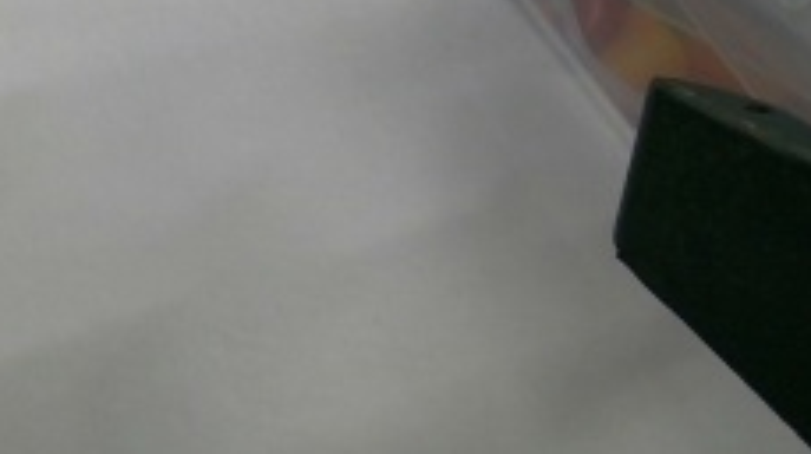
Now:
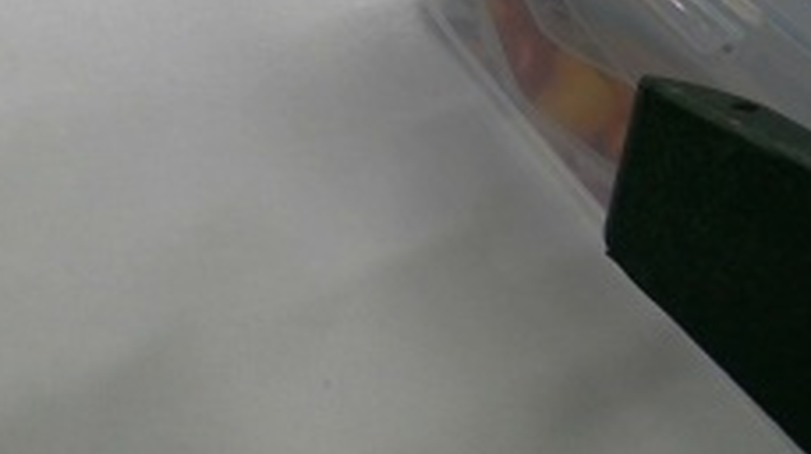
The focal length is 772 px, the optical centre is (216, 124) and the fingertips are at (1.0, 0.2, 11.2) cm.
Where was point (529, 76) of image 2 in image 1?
[597, 31]
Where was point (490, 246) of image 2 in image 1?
[520, 216]
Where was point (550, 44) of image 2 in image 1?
out of view
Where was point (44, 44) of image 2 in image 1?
out of view
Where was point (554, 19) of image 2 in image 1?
out of view
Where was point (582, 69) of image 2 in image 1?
[655, 25]
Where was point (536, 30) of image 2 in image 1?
out of view
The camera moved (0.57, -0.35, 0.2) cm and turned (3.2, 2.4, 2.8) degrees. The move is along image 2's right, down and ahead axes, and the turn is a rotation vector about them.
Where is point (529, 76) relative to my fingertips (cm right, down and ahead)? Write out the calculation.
In image 1: (597, 31)
Lens distortion: small
With the camera's turn undone = (597, 31) rotated by (-3.2, -2.4, -2.8) degrees = (552, 59)
Parallax in x = 552 - 529 = 23 px
Pixels from centre = 552 - 216 = 336 px
Depth = (focal length · move right - pixels from centre · move ahead) / parallax = (772 · 0.57 - 336 · 0.2) / 23 = (440.04 - 67.2) / 23 = 372.84 / 23 = 16.2 cm
Right of the camera = (x - centre x) · depth / focal length = (529 - 216) · 16.2 / 772 = 6.6 cm
Down from the camera = (y - centre y) · depth / focal length = (76 - 124) · 16.2 / 772 = -1.0 cm
From the fingertips = (right, down, depth) - fingertips = (6.6, -1.0, 16.2) - (1.0, 0.2, 11.2) = (5.6, -1.2, 5.0) cm
Between the fingers? no
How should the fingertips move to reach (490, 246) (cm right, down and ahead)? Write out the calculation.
In image 1: (520, 216)
Lens distortion: small
With the camera's turn undone = (520, 216) rotated by (-3.2, -2.4, -2.8) degrees = (491, 244)
Parallax in y = 244 - 246 = -2 px, too small to triangulate
Estimated depth ≈ 14.6 cm
Right of the camera = (x - centre x) · depth / focal length = (490 - 216) · 14.6 / 772 = 5.2 cm
Down from the camera = (y - centre y) · depth / focal length = (246 - 124) · 14.6 / 772 = 2.3 cm
From the fingertips = (right, down, depth) - fingertips = (5.2, 2.3, 14.6) - (1.0, 0.2, 11.2) = (4.2, 2.1, 3.4) cm
Between the fingers? no
